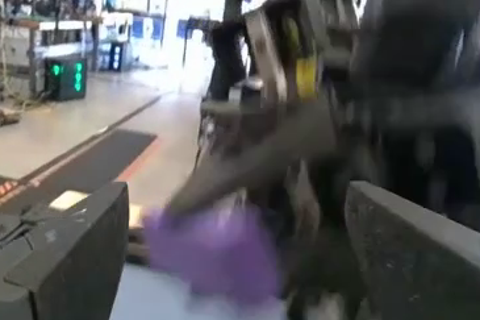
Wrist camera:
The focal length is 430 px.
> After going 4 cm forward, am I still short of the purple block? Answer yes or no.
No.
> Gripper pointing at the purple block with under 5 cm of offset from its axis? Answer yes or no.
Yes.
